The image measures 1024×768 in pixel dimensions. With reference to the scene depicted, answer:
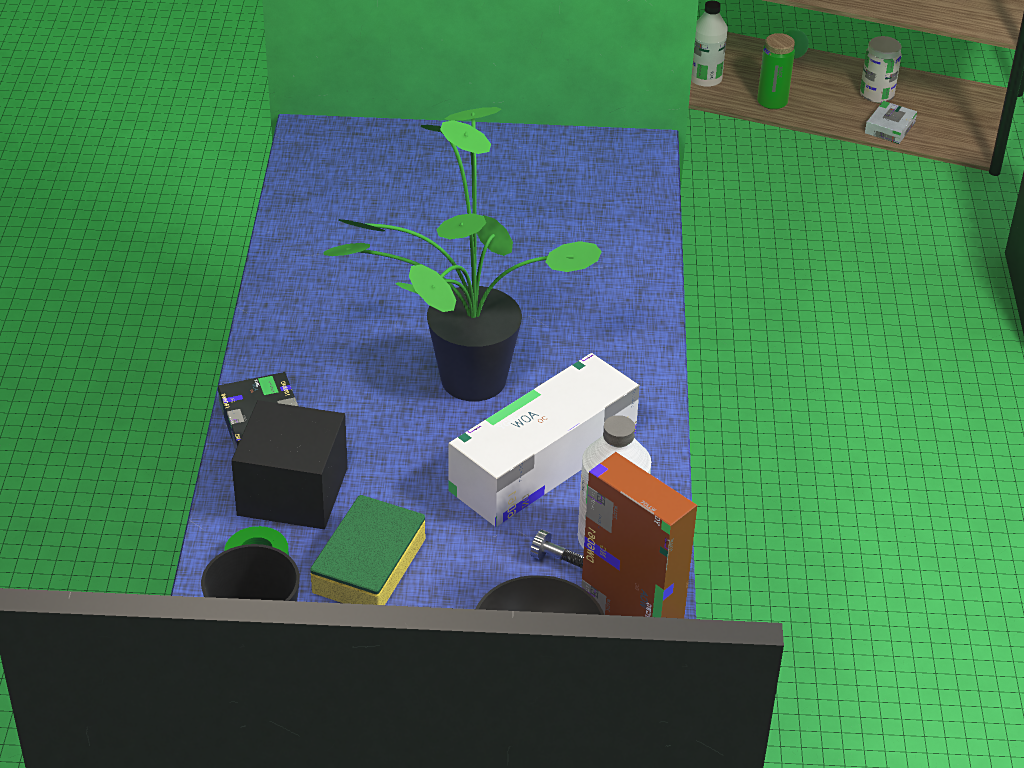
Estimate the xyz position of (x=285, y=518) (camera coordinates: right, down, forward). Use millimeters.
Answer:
(-227, 135, 2027)

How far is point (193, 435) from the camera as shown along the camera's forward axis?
3209mm

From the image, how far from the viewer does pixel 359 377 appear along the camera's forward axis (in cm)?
220.0

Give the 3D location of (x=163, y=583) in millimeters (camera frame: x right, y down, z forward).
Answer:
(-512, 293, 2971)

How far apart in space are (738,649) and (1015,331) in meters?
2.230

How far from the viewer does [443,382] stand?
2179 millimetres

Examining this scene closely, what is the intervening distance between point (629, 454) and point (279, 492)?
0.352 m

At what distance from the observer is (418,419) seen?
2.152m

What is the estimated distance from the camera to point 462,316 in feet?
7.018

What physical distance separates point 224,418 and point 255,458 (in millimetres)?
169

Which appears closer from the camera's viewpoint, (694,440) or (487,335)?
(487,335)

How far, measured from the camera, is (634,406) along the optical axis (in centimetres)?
211.1

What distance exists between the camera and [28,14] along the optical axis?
13.556 feet

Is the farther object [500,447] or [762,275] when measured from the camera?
[762,275]

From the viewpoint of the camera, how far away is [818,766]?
274.7 cm

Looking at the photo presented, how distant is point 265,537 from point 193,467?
1191 millimetres

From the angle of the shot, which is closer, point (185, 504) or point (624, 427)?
point (624, 427)
